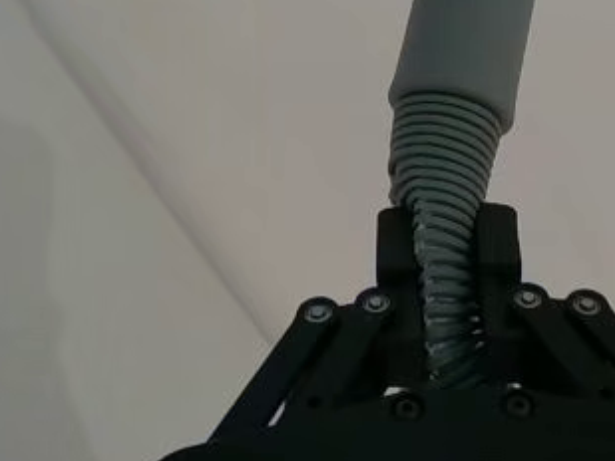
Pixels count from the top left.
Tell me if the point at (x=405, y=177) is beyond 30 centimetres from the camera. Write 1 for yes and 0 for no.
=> 0
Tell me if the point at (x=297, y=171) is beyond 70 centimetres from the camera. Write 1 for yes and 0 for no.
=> 0
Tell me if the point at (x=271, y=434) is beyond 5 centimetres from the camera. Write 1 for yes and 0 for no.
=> 1
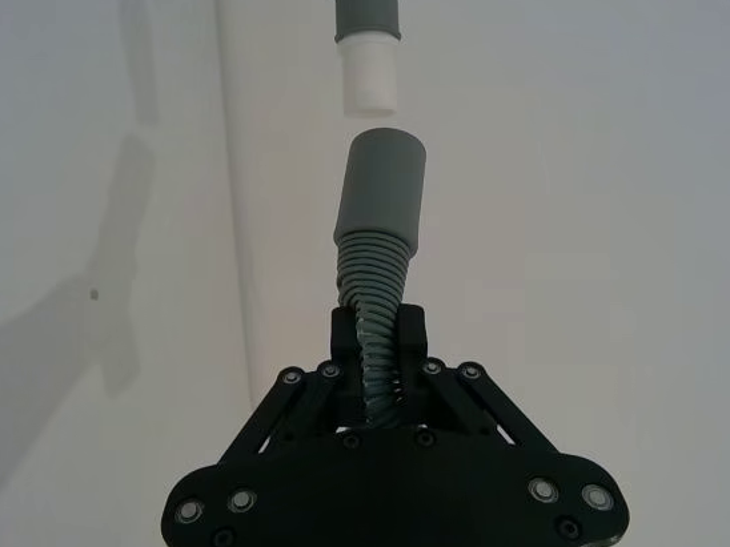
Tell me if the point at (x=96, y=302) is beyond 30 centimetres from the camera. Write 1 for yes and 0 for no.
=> 0
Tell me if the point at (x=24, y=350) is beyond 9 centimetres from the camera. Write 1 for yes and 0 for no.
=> 1
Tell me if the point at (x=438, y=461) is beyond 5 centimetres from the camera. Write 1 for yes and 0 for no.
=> 1
